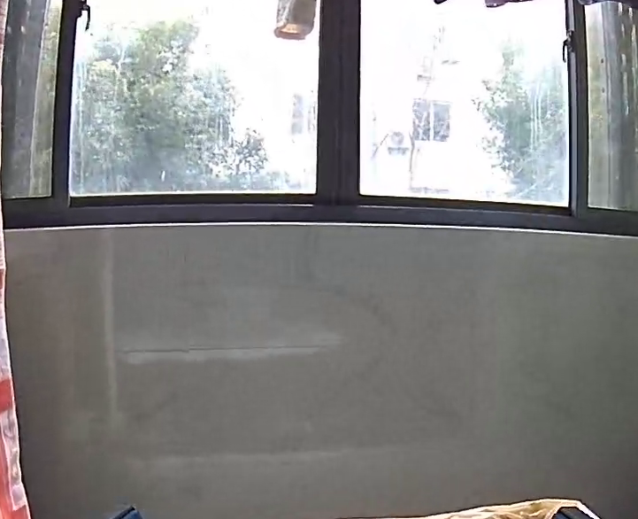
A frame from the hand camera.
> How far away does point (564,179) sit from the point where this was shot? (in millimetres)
1876 millimetres.
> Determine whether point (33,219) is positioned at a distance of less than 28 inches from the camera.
No.
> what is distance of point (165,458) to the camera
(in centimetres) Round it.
156 centimetres.
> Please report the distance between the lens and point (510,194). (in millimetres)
1848 millimetres.
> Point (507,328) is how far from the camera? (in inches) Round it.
67 inches.
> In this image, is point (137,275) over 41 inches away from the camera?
Yes.
